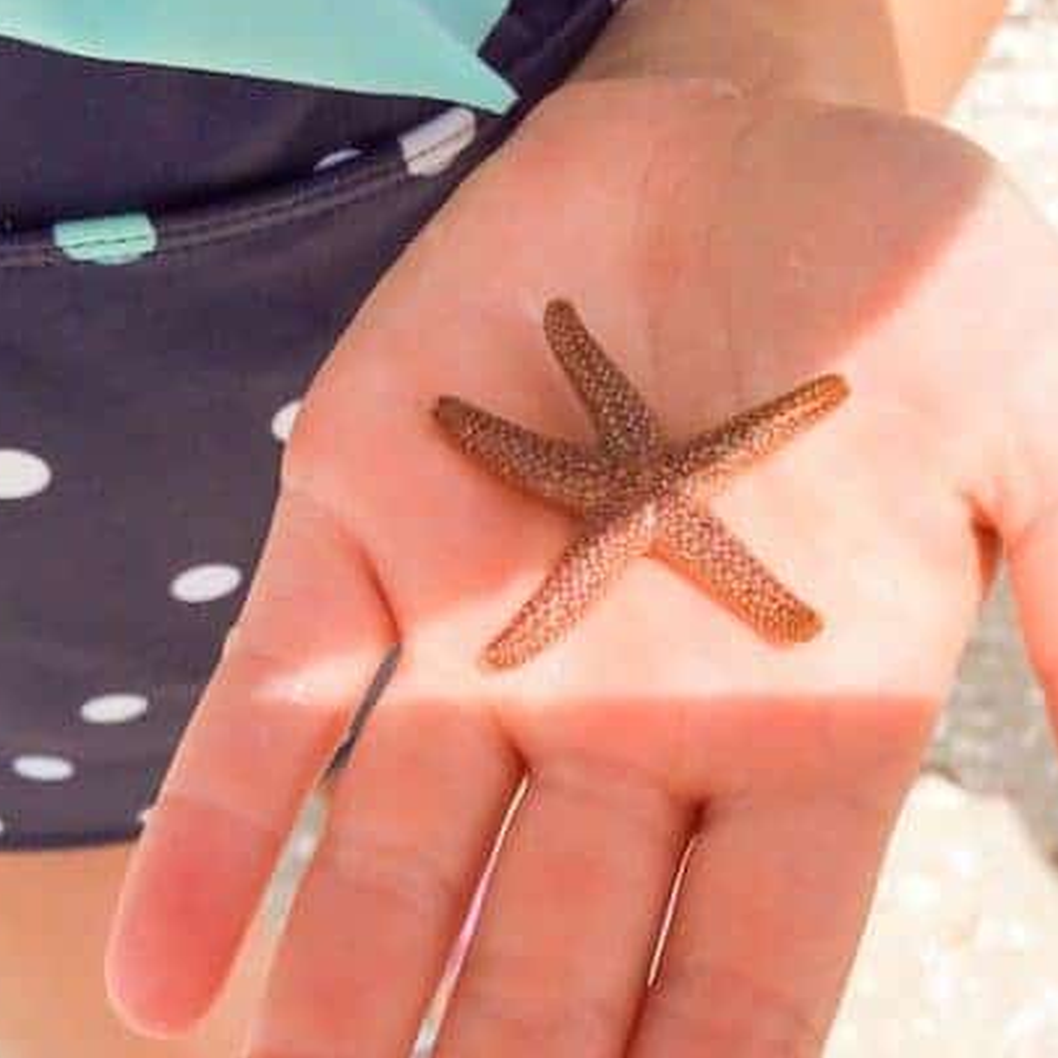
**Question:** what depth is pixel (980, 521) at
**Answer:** 30.2 cm

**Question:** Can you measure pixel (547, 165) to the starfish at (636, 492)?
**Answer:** 4.4 cm

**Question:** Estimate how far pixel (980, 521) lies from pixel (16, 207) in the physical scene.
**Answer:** 10.7 cm

